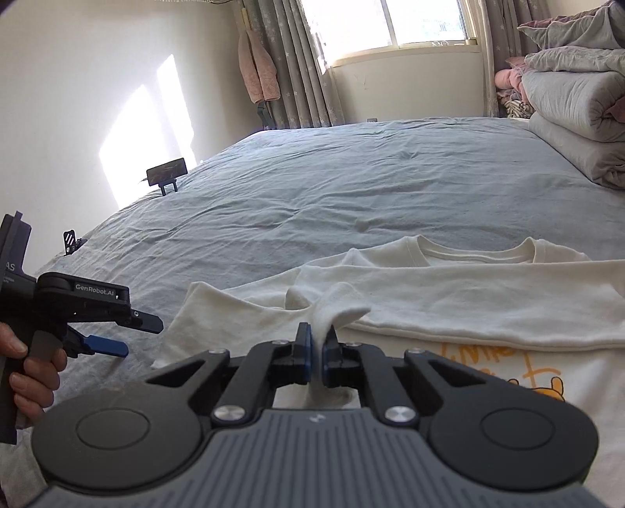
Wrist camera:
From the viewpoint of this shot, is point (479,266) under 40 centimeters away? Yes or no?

Yes

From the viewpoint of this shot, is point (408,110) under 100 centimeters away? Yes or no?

No

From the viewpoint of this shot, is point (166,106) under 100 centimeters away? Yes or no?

No

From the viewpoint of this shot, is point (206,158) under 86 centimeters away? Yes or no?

No

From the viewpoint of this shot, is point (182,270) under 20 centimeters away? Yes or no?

No

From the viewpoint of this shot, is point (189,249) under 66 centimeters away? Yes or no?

Yes

